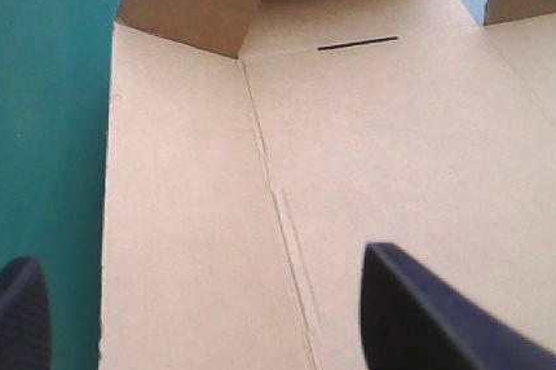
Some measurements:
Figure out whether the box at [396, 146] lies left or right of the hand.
Right.
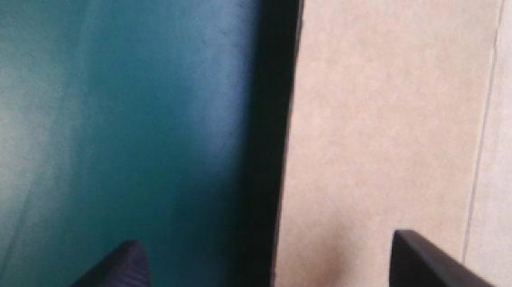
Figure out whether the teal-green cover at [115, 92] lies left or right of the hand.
Left.
